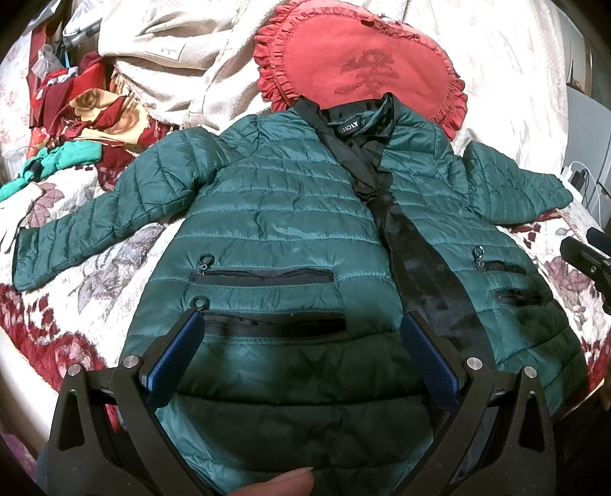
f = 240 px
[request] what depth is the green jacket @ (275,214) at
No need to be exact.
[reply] 242 mm.
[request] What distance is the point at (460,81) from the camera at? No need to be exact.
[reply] 339 mm.
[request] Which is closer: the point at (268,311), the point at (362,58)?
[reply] The point at (268,311).
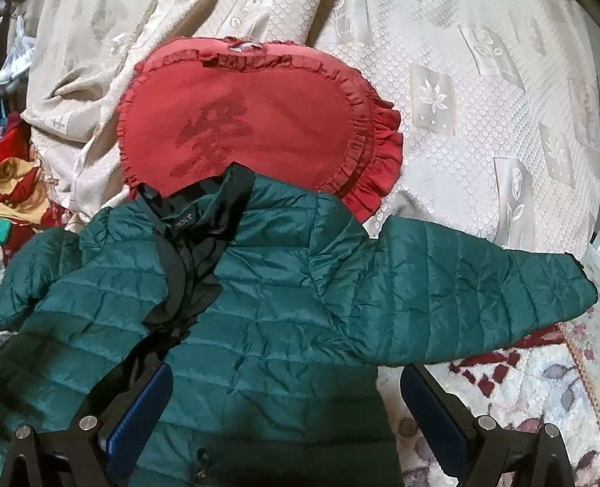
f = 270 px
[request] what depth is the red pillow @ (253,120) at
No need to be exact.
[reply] 320 mm.
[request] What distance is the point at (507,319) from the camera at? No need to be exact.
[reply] 271 mm.
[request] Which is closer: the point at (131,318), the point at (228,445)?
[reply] The point at (228,445).
